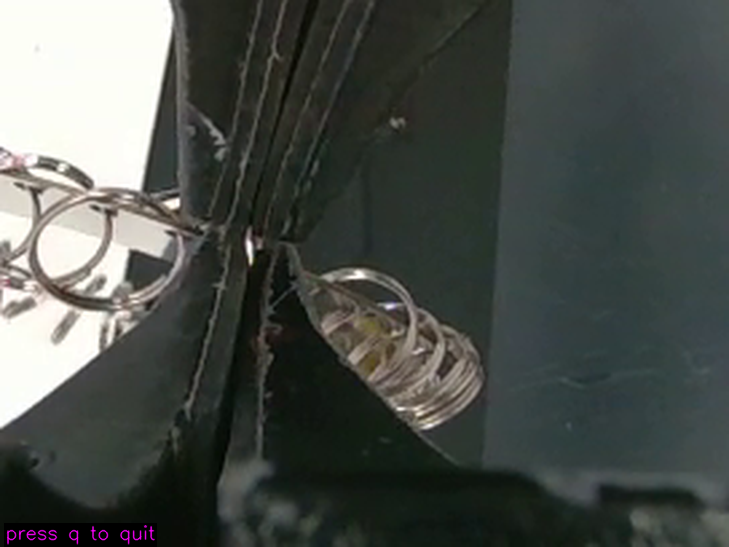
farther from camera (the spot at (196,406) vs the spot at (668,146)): the spot at (668,146)
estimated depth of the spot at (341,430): 8.4 cm
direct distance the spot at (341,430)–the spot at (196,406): 1.3 cm
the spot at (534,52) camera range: 53.1 cm
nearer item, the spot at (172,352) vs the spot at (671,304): the spot at (172,352)
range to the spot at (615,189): 53.4 cm
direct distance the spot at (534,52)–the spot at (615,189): 7.9 cm
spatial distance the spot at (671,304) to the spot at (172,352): 46.5 cm
